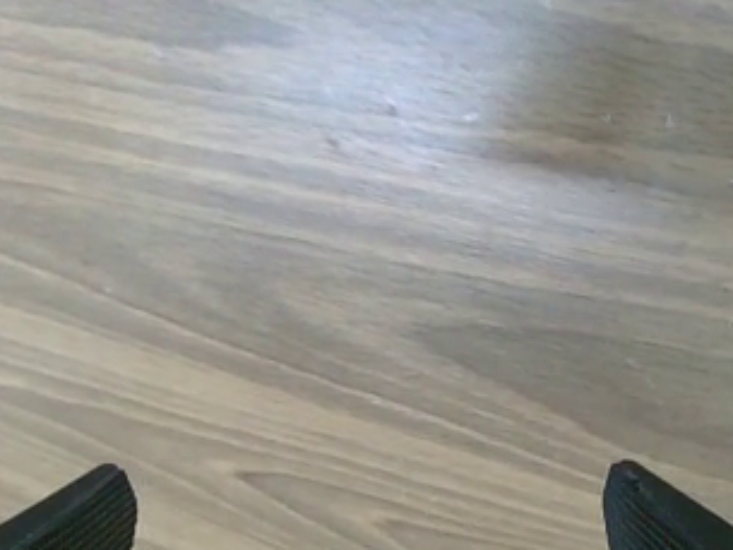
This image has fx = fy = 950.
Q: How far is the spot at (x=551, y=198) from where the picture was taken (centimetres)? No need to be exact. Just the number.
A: 19
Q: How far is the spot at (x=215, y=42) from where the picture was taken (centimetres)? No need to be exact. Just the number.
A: 21
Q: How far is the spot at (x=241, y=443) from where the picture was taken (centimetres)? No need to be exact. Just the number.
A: 27
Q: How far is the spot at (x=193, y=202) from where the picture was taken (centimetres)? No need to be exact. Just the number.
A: 24
